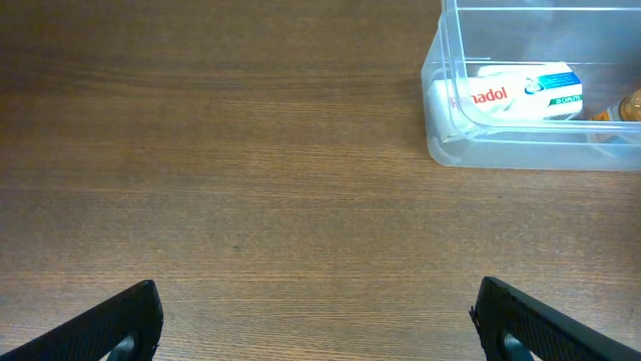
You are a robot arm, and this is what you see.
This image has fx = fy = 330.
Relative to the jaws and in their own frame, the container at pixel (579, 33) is 254 mm to the right, 63 mm up and 280 mm forward.
